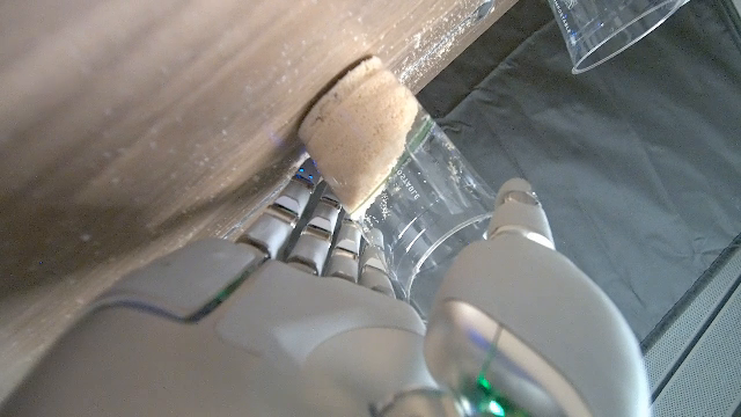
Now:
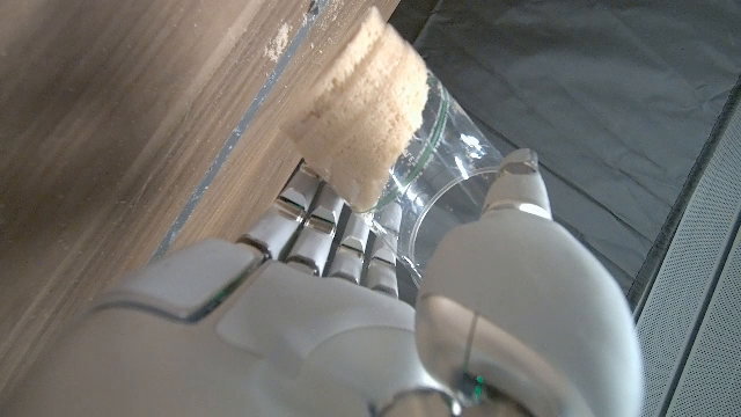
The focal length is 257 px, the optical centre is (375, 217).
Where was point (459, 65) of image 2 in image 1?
[487, 149]
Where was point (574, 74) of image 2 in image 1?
[591, 192]
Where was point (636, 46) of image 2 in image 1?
[653, 183]
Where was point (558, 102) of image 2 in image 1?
[569, 214]
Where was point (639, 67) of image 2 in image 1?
[650, 204]
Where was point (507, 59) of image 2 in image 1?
[534, 158]
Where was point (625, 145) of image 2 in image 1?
[617, 273]
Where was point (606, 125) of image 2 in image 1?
[605, 249]
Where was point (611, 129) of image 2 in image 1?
[609, 254]
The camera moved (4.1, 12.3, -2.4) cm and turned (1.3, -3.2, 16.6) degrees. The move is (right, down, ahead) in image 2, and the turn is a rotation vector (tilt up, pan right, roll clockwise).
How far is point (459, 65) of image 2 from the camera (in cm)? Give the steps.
In image 1: (487, 149)
Lens distortion: small, but non-square pixels can throw off triangulation
Estimated depth ≈ 59.2 cm
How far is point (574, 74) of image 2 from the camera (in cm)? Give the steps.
In image 1: (591, 192)
Lens distortion: small, but non-square pixels can throw off triangulation
Estimated depth ≈ 62.2 cm
